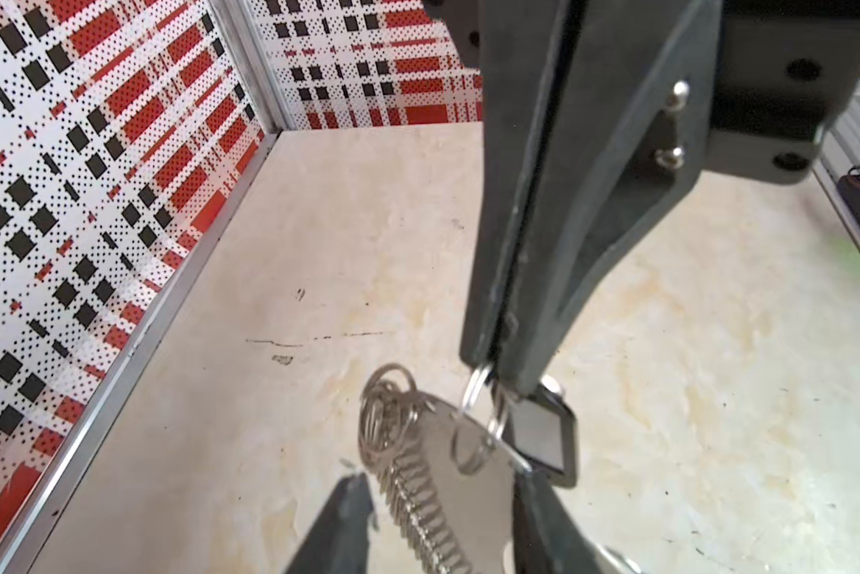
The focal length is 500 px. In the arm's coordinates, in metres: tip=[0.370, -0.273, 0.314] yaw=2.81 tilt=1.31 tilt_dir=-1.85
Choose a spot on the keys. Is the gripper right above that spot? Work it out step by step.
Keys: at (544, 439)
Where the gripper would land: (455, 546)
Error right in the picture ≈ 0.023 m
Error up in the picture ≈ 0.017 m
Picture right, in the arm's axes = (cos(yaw), sin(yaw)) = (cos(2.81), sin(2.81)) = (-0.946, 0.326)
Picture up, in the arm's axes = (-sin(yaw), cos(yaw)) = (-0.326, -0.946)
Move = error right · picture right + error up · picture up = 0.023 · (-0.946, 0.326) + 0.017 · (-0.326, -0.946) = (-0.027, -0.009) m
Target = tip + move = (0.370, -0.273) + (-0.027, -0.009) = (0.343, -0.282) m
Distance to move = √((-0.027)² + (-0.009)²) = 0.028 m
Lined up (within 0.02 m)? 0.028 ≥ 0.02, so no
